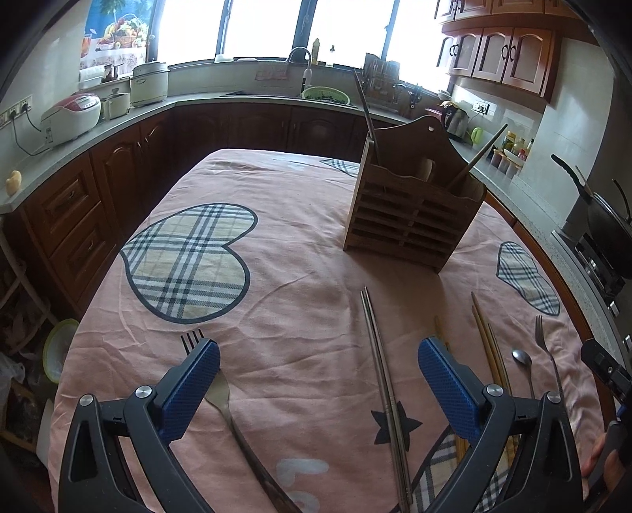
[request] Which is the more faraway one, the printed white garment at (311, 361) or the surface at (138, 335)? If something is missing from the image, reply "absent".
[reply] absent
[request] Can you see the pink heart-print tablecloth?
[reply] Yes
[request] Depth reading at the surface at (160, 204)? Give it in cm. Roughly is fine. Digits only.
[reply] 33
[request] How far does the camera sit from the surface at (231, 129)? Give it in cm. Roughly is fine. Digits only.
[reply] 117
